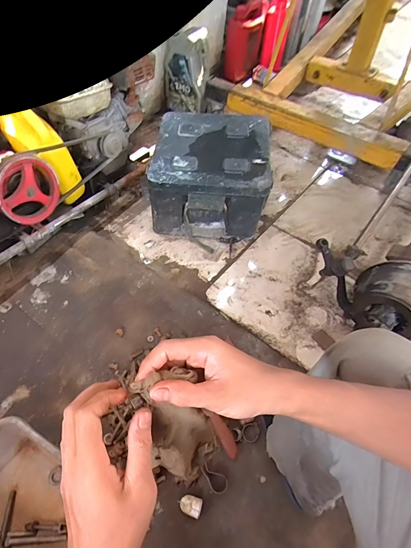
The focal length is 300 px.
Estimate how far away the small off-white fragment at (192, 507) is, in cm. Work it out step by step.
Edges: (179, 502), (202, 510)
Physical size ~ 5.2 cm
Size in pixels = sqrt((202 - 179)**2 + (510 - 502)**2) = 24 px
Distance from the camera = focal length * physical size / size in pixels = 300 * 5.2 / 24 = 65.0 cm
